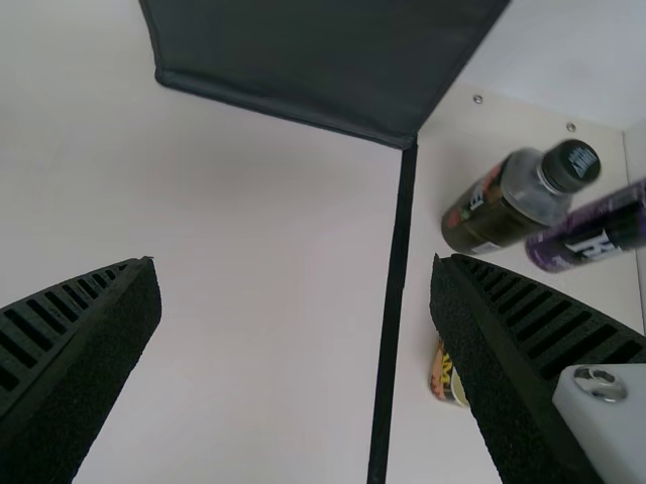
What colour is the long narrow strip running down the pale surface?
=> The strip is black.
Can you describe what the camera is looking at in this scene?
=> A gripper with two black, ridged fingers is held over a pale, mostly empty surface crossed by a black strip. On the right are a dark bottle with a cap, a purple container and a small item with an orange and black label, partly hidden by a finger. A piece of dark material lies along the top.
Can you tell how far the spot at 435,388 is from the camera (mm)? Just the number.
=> 382
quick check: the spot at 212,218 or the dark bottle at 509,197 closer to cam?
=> dark bottle at 509,197
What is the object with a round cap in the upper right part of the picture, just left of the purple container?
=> A dark bottle
